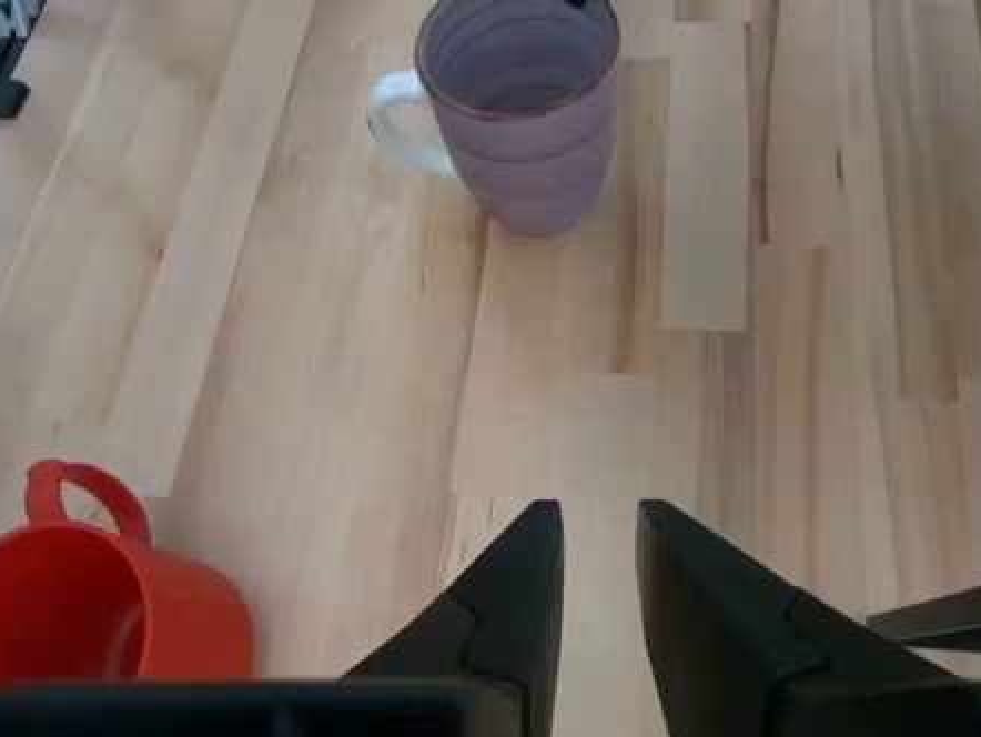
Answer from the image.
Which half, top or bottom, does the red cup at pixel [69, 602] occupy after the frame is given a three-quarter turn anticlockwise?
top
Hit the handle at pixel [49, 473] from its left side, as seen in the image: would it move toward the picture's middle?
yes
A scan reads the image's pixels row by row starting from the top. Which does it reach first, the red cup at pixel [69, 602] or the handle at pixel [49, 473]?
the handle
